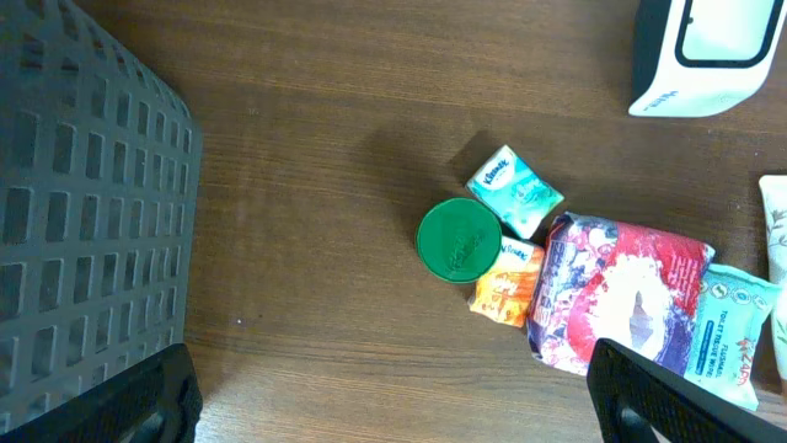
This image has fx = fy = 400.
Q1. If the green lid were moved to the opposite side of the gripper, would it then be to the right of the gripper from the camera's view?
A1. no

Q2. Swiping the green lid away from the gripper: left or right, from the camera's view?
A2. right

